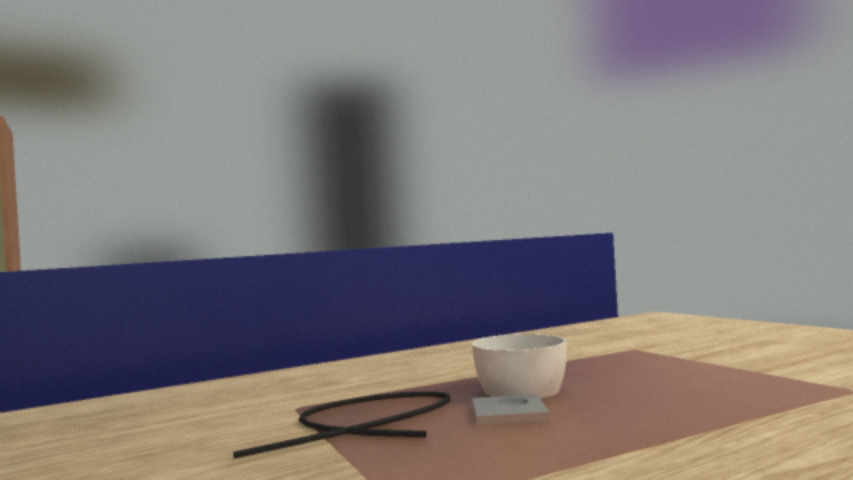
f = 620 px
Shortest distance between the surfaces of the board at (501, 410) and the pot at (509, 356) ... 0.4 inches
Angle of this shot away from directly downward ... 90°
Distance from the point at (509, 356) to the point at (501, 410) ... 2.8 inches
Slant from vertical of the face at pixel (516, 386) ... 16°
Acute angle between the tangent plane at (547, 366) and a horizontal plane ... 83°
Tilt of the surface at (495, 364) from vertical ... 5°
